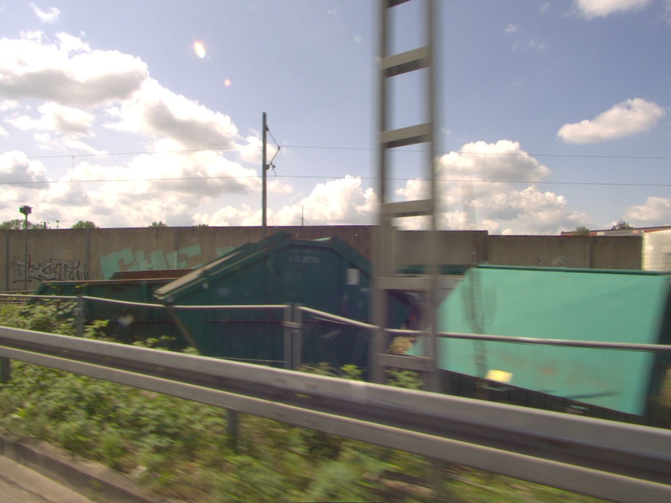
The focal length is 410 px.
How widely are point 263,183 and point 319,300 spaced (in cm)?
1156

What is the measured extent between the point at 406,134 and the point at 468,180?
105 cm

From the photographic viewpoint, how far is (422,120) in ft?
6.91

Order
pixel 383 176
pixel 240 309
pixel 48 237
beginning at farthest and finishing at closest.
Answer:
pixel 48 237 → pixel 240 309 → pixel 383 176

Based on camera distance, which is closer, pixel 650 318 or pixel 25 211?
pixel 650 318

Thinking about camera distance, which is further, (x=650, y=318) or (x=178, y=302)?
(x=178, y=302)

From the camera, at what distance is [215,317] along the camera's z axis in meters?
4.74

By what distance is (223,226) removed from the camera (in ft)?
79.1

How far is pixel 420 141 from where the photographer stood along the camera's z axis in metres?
2.17

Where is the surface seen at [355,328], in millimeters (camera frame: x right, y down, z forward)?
(272, 999, 5537)

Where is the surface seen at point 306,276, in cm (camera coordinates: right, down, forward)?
(-37, 30, 527)

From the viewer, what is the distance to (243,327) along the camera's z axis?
4773 mm

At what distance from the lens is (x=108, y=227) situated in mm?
25279

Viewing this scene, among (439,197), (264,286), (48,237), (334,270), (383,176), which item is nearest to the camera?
(439,197)

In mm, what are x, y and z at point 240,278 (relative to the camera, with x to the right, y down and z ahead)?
(-1132, 310, 4915)

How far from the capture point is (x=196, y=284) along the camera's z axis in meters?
4.65

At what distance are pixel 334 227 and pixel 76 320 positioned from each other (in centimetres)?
1755

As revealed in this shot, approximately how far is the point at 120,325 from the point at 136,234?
20.3m

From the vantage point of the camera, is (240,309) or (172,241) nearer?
(240,309)

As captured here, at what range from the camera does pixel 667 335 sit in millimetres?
3331

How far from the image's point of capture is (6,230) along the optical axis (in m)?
26.6

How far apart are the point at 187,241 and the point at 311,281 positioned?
20803 mm

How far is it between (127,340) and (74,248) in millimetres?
23136
